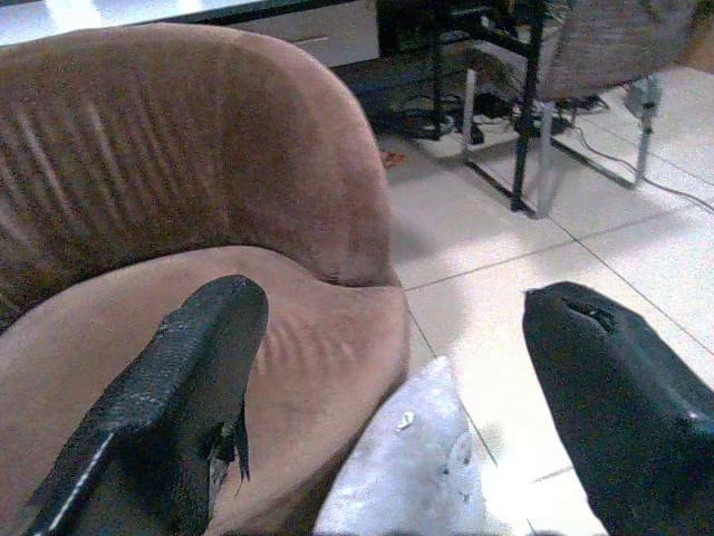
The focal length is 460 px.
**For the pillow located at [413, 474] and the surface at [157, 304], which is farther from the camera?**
the surface at [157, 304]

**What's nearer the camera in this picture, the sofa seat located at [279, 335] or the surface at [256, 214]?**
the sofa seat located at [279, 335]

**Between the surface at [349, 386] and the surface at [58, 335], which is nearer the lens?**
the surface at [349, 386]

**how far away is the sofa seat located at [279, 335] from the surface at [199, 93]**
41.2 cm

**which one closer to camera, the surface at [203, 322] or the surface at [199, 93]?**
the surface at [203, 322]

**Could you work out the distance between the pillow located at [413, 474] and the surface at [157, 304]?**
46.3 cm

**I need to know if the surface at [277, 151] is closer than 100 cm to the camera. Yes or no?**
yes

